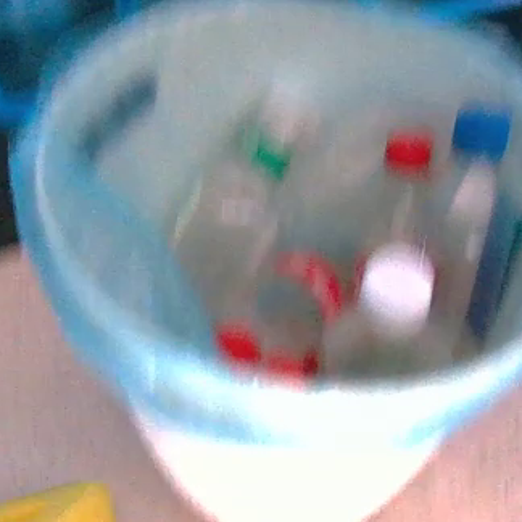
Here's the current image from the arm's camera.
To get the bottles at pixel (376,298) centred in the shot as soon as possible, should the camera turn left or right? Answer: right
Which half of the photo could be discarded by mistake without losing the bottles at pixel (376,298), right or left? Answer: left
